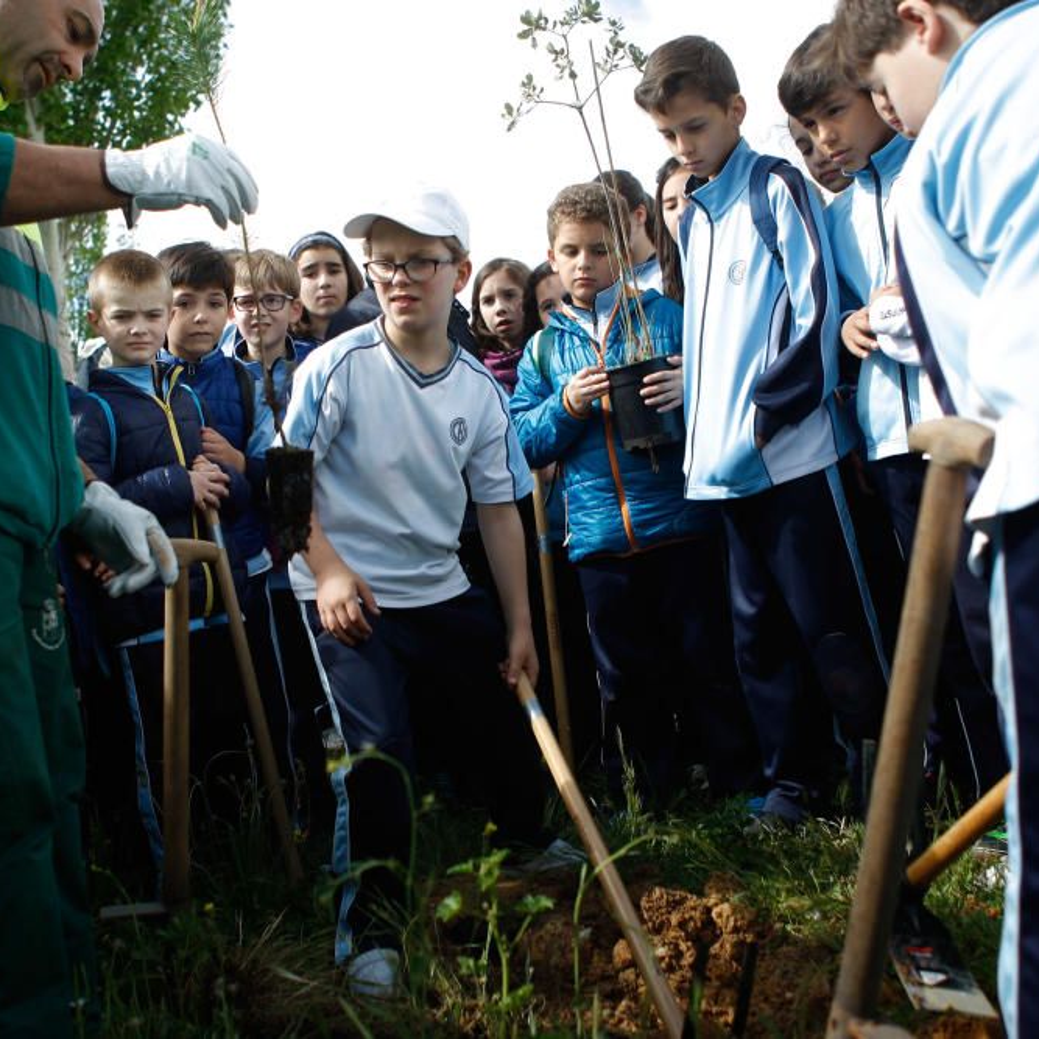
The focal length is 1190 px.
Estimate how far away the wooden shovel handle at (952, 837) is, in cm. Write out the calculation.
Endpoints: (905, 883), (1009, 788)
True size ≈ 22.7 cm
Apparent size = sqrt((1009 - 905)^2 + (883 - 788)^2) = 141 px
Depth = focal length * true size / apparent size = 1190 * 22.7 / 141 = 191.6 cm
